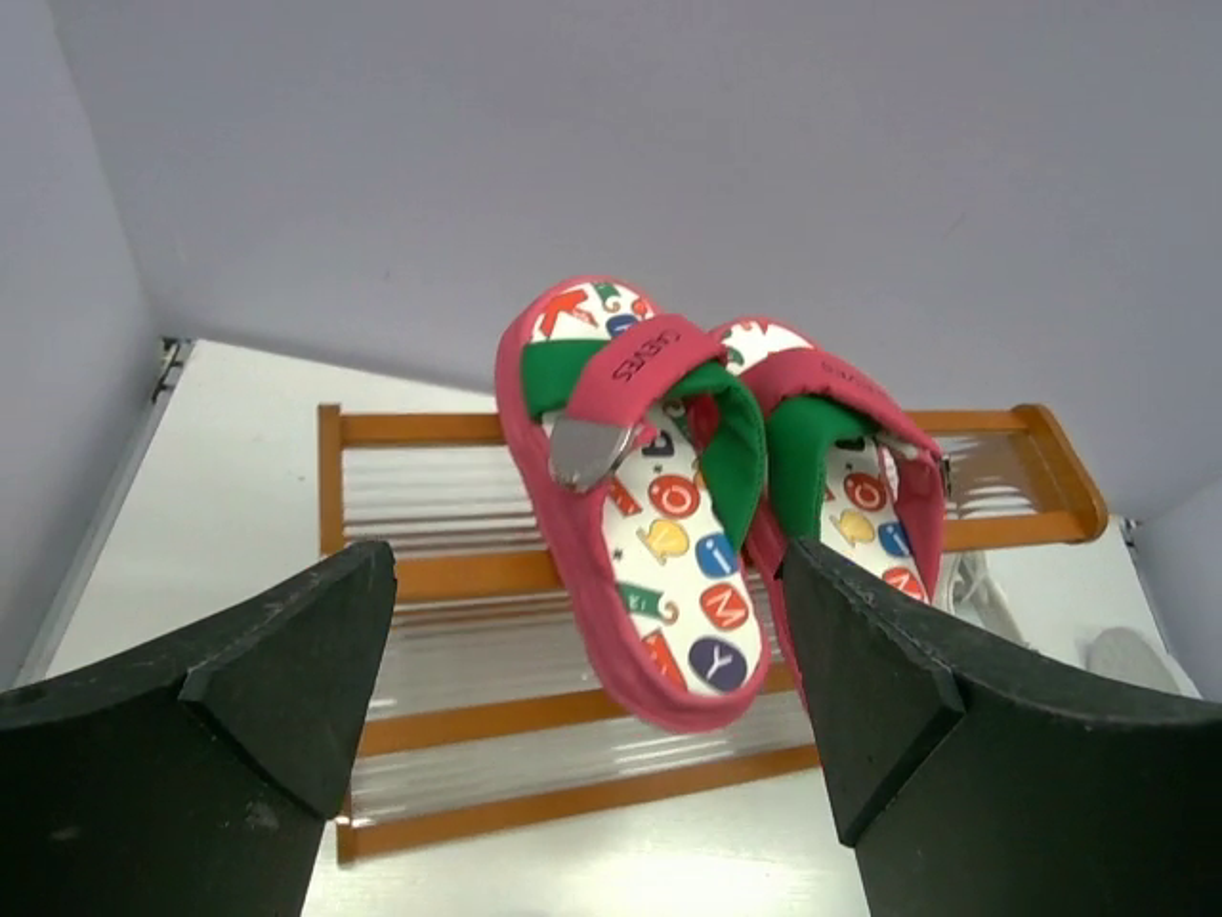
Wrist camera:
Edge to edge, the pink shoe at 604,377 spans 11.2 cm.
The depth of the pink shoe at 604,377 is 34.4 cm.
